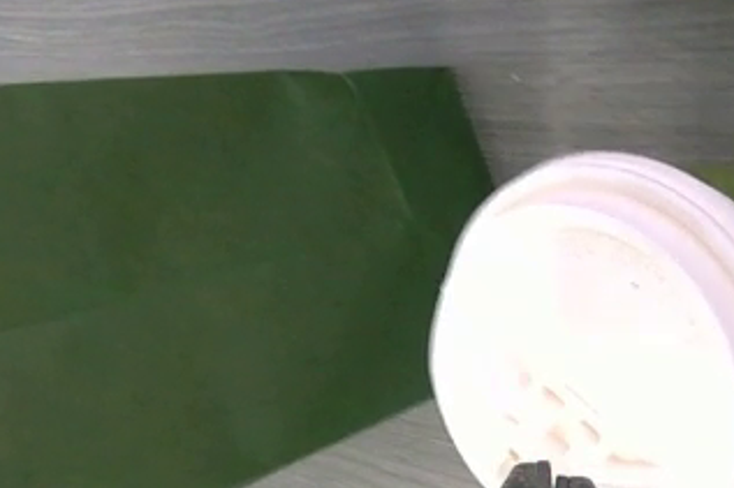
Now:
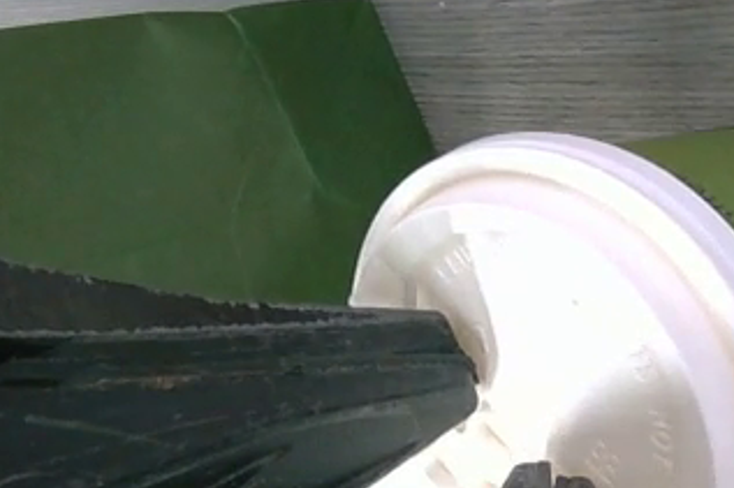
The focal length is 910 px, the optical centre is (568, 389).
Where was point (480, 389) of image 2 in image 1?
moved
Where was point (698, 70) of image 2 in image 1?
out of view
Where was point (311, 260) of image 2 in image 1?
[402, 281]
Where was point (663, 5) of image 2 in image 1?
[708, 87]
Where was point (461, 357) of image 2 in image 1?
moved
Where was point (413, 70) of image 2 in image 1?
[484, 131]
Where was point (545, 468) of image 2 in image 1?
moved
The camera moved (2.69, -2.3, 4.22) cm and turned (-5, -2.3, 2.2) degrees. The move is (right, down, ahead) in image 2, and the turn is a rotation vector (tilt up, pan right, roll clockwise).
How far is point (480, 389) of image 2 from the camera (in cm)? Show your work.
Match in image 1: it moved, so can't triangulate
Depth by eye ≈ 15.2 cm
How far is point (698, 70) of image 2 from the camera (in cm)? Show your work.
Match in image 1: out of view, so can't triangulate
Depth by eye ≈ 23.0 cm
